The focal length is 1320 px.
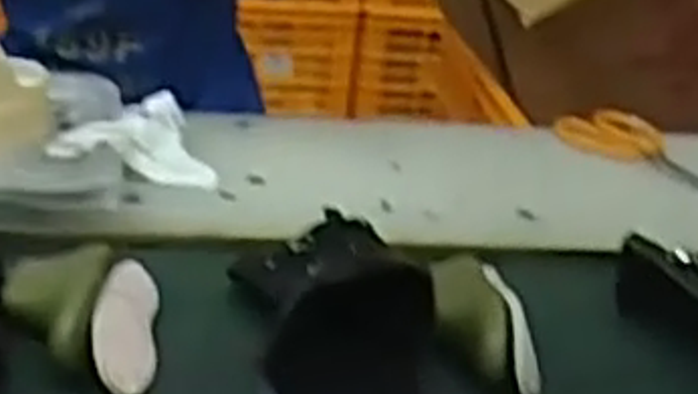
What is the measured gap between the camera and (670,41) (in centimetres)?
172.5

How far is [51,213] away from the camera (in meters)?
1.162

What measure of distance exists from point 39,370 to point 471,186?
0.478 m

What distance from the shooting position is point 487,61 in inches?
70.51

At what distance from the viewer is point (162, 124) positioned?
1.292 m

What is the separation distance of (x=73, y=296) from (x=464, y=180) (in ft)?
1.478

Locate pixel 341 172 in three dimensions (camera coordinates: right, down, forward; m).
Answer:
(-0.007, -0.024, 1.295)

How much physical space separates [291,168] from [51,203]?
0.254 m

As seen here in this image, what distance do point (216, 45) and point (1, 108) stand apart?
1.632ft

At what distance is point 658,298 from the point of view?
1.146 m

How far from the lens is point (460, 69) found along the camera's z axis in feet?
6.133

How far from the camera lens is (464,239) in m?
1.199

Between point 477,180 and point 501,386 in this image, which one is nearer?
point 501,386

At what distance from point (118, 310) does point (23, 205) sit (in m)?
0.207

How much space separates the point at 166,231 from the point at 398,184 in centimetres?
24.2

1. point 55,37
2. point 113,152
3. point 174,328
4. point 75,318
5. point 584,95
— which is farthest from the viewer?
point 584,95

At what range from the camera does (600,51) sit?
5.626ft

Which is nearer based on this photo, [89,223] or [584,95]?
[89,223]

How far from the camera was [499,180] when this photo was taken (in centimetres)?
130.0

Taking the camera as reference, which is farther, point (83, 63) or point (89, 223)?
point (83, 63)

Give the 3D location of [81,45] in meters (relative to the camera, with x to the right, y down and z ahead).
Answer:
(-0.319, -0.181, 1.555)

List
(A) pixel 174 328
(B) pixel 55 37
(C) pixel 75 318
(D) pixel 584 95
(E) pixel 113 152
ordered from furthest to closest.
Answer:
(D) pixel 584 95 > (B) pixel 55 37 > (E) pixel 113 152 > (A) pixel 174 328 > (C) pixel 75 318

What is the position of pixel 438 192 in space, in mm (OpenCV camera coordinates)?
(85, -4, 1261)
